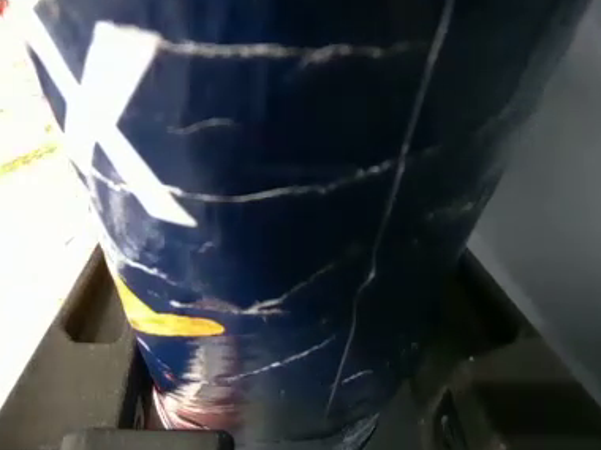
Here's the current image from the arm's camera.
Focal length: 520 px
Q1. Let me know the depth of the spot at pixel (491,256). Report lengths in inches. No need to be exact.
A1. 9 in

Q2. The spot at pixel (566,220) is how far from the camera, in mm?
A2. 226 mm

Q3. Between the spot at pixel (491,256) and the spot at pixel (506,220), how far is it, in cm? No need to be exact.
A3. 2 cm

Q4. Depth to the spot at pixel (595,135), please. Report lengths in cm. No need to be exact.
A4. 25 cm

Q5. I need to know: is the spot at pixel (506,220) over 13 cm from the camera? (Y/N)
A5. Y

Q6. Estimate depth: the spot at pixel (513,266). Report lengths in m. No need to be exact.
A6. 0.21 m

